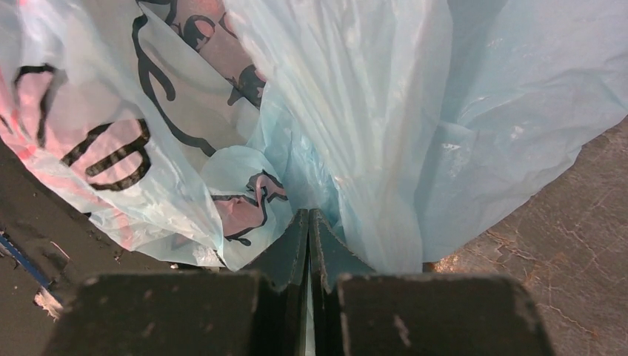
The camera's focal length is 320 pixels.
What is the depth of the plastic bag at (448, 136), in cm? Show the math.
True size ~ 14.6 cm
Edge pixels: (253, 136), (595, 136)
Size in pixels = 595 - 253 = 342 px
Depth = focal length * true size / size in pixels = 320 * 14.6 / 342 = 13.7 cm
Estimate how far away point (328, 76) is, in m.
0.140
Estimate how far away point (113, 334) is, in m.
0.030
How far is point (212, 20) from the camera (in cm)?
17.6
